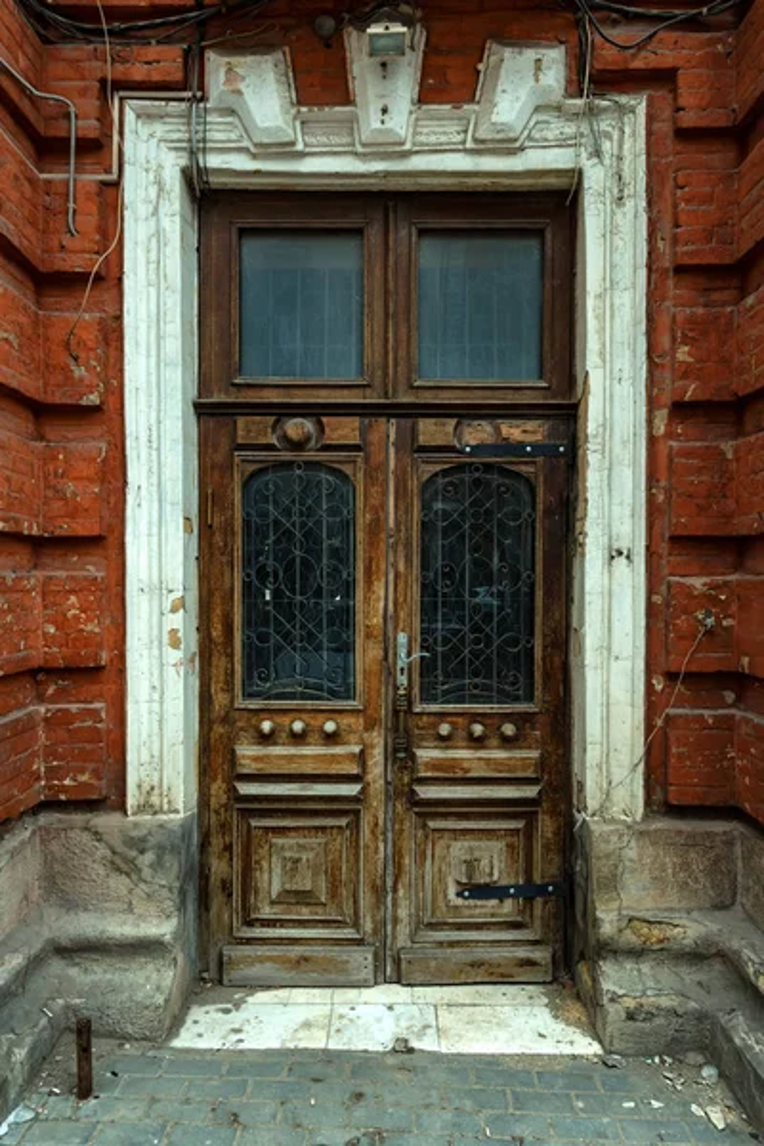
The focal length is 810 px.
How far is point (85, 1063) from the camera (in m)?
2.814
